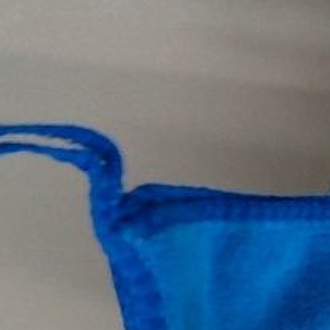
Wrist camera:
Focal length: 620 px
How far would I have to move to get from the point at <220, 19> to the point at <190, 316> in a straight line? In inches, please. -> 8.2 in
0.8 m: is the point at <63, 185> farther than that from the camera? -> no
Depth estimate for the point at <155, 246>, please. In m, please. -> 0.121 m
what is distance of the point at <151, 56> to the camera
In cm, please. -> 32.4 cm
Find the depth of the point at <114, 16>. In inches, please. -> 12.6 in
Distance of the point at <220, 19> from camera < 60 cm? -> yes
